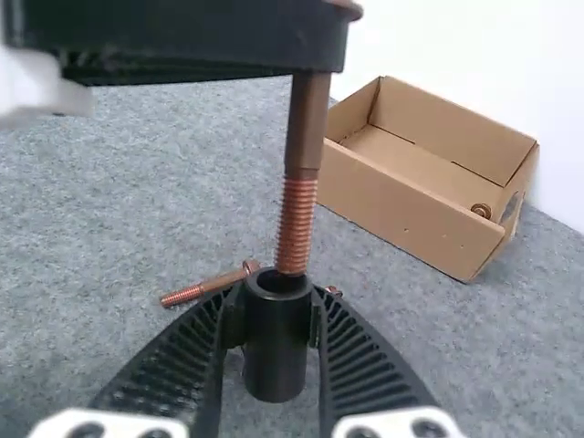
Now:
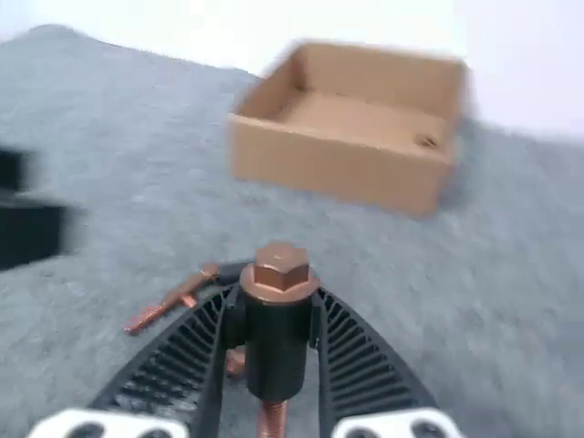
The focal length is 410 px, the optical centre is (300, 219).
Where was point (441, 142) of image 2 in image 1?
[495, 213]
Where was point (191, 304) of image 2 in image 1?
hidden
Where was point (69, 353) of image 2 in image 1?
[103, 307]
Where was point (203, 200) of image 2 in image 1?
[259, 201]
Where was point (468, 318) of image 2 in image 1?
[485, 397]
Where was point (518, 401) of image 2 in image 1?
out of view
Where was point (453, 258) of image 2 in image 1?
[484, 333]
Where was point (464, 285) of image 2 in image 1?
[488, 362]
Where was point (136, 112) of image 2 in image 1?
[218, 100]
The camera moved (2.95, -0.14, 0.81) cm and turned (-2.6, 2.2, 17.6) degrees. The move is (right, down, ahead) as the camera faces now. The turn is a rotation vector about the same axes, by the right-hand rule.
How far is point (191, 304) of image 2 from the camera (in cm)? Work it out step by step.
Same point in image 1: hidden, so can't triangulate
Depth ≈ 29.3 cm
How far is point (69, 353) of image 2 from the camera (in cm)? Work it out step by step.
Same point in image 1: (103, 307)
Lens distortion: small
Without the rotation = (103, 307) rotated by (2.6, -2.2, -17.6) degrees = (120, 347)
Shift in x = 120 − 69 = 51 px
Pixels from centre = 120 − 300 = -180 px
Depth = (focal length × move right − pixels from centre × move ahead) ÷ shift = (410 × 2.95 − (-180) × 0.81) ÷ 51 = (1209.5 − (-145.8)) ÷ 51 = 1355.3 ÷ 51 = 26.6 cm
